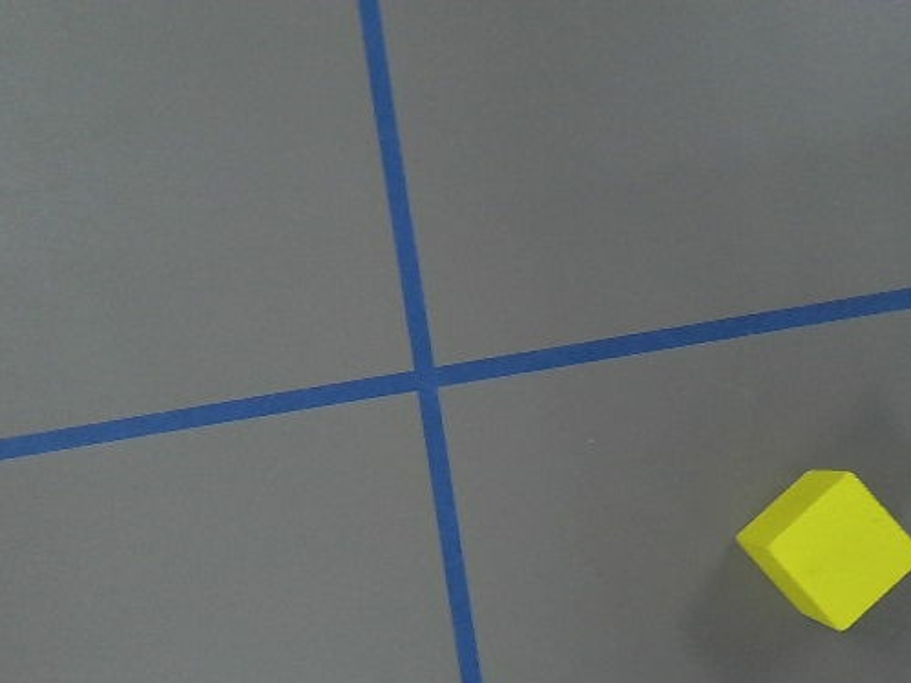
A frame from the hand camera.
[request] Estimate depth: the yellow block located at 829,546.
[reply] 36.9 cm
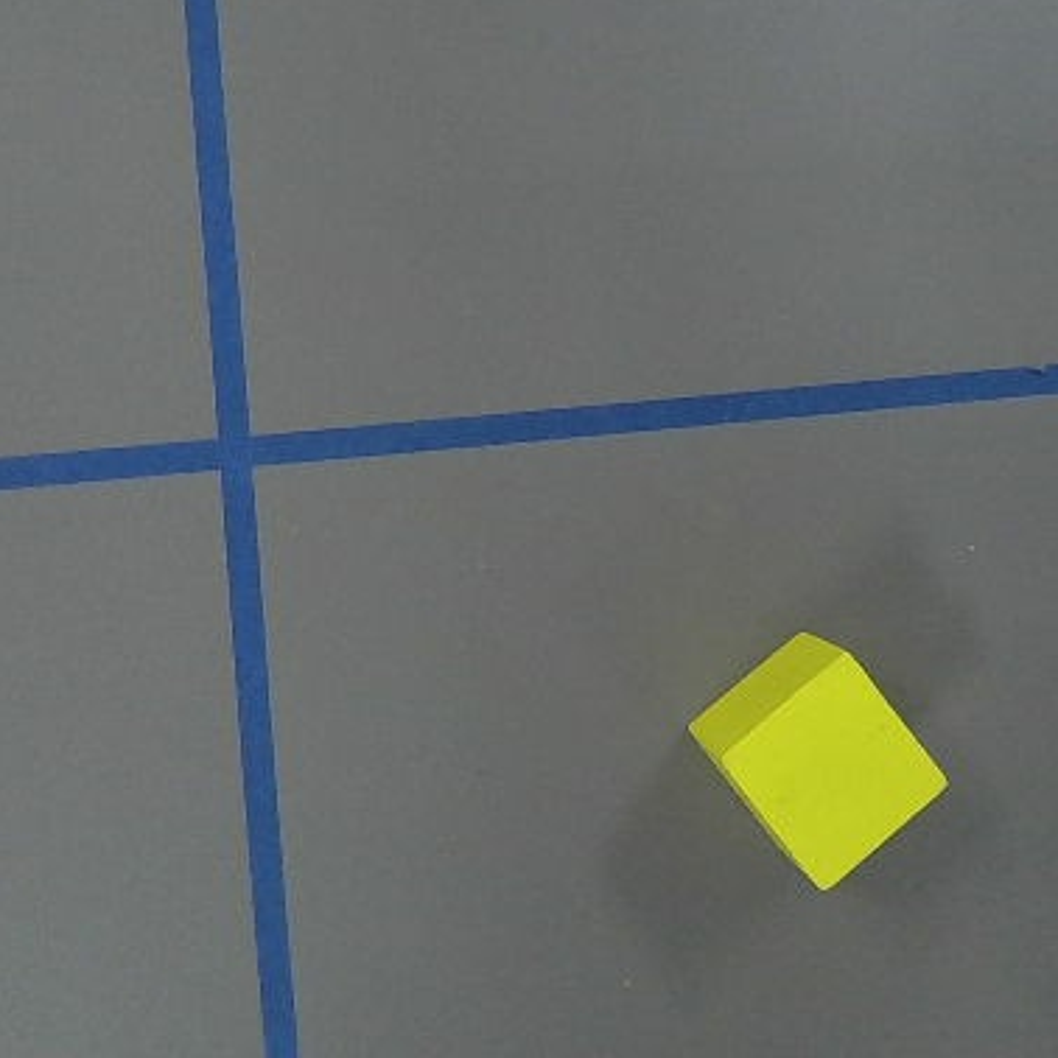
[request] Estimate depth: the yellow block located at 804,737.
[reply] 37.6 cm
